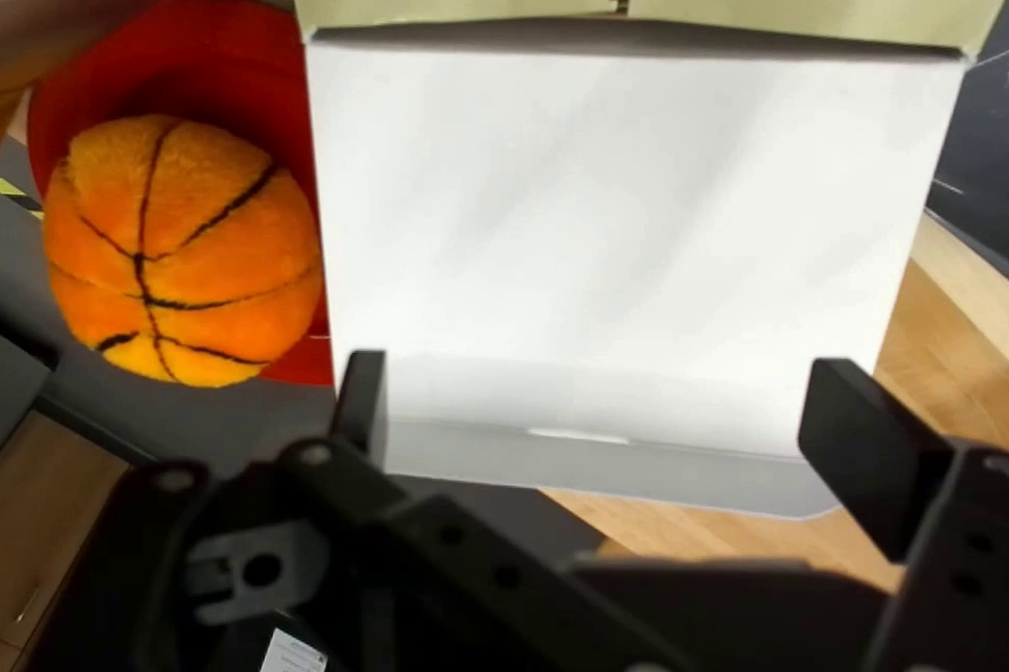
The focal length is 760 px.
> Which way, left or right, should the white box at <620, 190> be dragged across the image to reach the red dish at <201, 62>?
Left.
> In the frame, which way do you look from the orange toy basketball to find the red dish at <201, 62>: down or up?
Up.
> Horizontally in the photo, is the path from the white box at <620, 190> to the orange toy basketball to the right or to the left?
Left.
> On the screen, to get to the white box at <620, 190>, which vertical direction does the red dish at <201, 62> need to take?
Down.
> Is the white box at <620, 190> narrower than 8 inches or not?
Yes.
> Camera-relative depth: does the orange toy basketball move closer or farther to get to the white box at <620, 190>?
Closer.
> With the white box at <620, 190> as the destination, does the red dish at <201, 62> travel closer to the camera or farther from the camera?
Closer.
